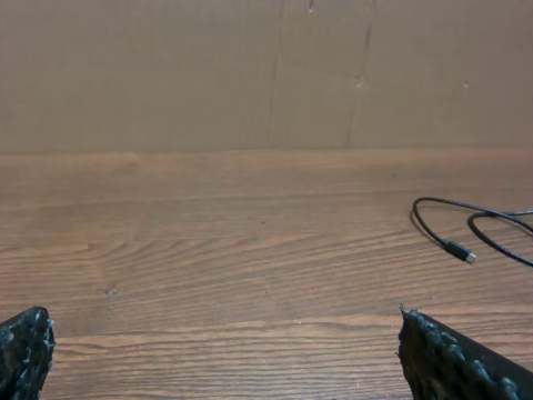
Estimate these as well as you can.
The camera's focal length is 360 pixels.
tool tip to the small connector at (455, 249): 38.6 centimeters
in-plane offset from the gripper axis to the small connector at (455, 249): 24.6 centimeters to the right, 14.9 centimeters down
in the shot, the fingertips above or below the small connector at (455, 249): below
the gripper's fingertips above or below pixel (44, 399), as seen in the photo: above
